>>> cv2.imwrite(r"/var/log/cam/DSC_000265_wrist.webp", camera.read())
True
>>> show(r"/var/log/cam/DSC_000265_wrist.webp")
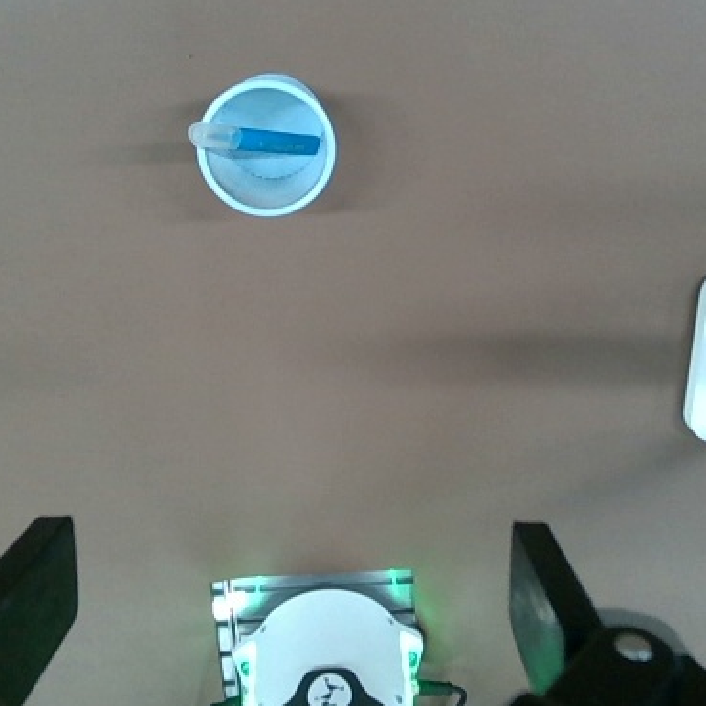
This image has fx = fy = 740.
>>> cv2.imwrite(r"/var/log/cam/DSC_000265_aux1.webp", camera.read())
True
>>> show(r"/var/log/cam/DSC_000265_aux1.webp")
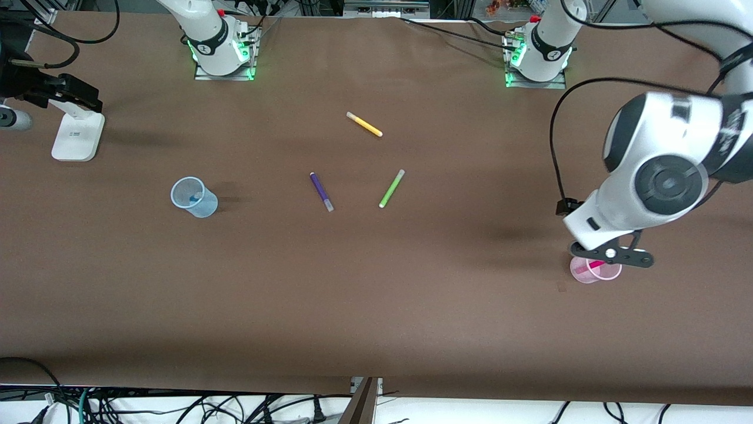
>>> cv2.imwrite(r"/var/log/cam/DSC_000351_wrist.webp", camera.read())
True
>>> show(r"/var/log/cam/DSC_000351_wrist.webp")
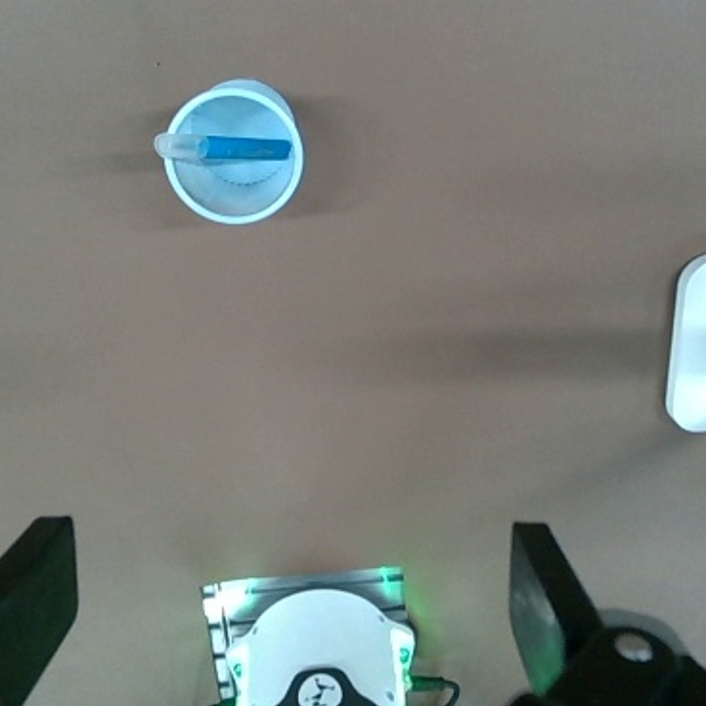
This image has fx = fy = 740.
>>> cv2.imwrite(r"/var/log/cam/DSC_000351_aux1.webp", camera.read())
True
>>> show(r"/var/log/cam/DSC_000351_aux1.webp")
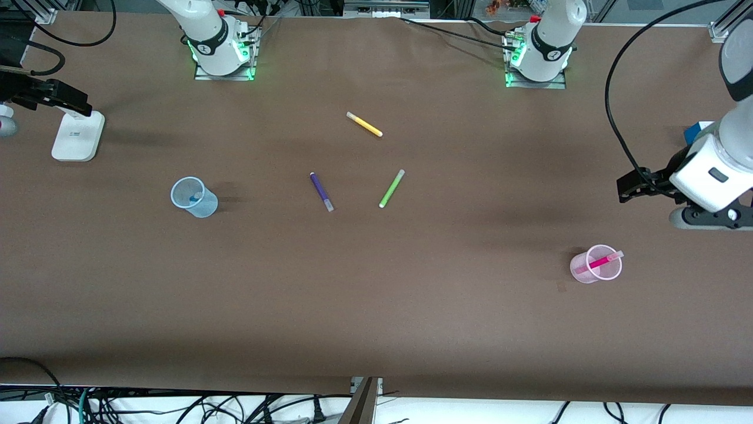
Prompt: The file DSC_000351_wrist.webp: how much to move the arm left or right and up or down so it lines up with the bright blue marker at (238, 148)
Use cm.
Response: left 6.4 cm and up 10.4 cm

